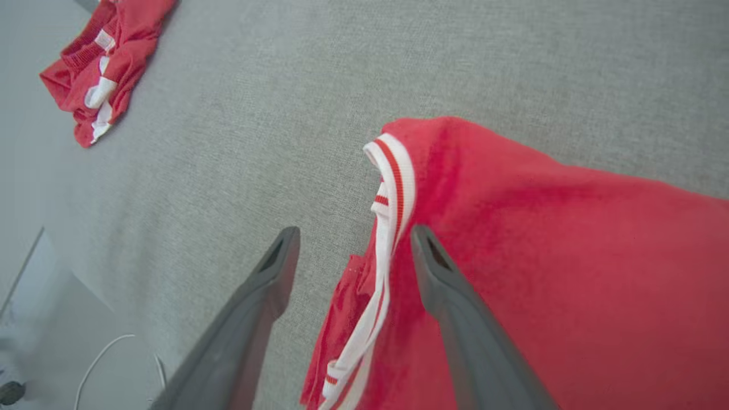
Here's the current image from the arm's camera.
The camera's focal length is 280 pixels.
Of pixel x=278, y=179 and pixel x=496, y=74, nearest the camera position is pixel x=496, y=74.
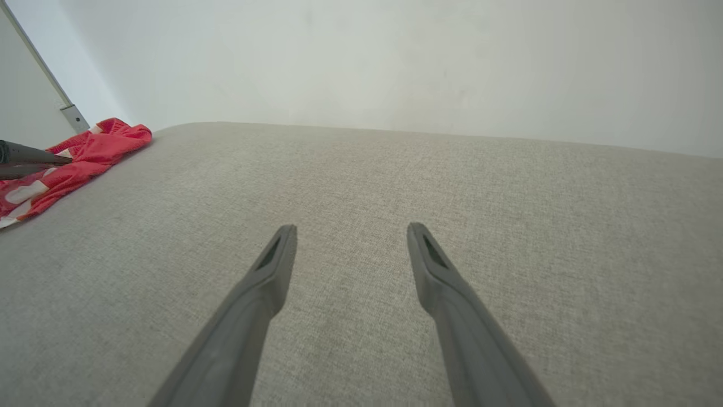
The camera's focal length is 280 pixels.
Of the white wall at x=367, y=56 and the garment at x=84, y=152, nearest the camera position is the garment.
